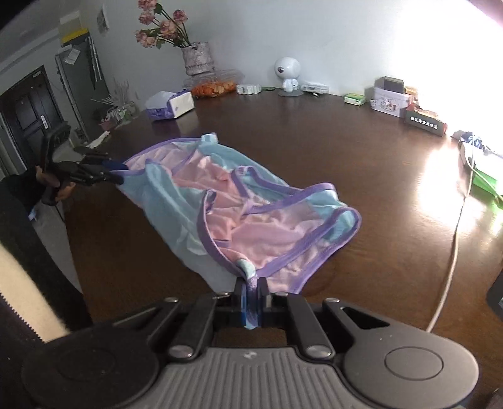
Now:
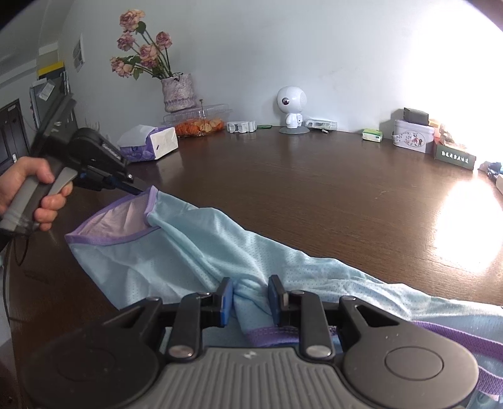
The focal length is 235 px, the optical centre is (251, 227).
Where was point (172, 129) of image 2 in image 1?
[188, 93]
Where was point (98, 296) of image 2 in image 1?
[128, 203]
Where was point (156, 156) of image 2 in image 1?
[175, 115]
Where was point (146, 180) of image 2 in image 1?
[168, 133]
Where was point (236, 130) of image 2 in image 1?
[243, 92]
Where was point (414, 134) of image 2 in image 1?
[389, 100]
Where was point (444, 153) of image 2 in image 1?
[413, 118]
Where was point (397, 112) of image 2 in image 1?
[380, 80]
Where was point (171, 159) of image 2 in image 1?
[188, 117]
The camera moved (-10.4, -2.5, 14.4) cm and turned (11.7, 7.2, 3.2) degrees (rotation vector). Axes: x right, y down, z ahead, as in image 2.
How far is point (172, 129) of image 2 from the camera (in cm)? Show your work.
Same point in image 1: (188, 93)
Lens distortion: too large to triangulate
Estimated depth ≈ 56.5 cm
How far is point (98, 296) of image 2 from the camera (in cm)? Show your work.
Same point in image 1: (128, 203)
Lens distortion: too large to triangulate
Estimated depth ≈ 18.7 cm
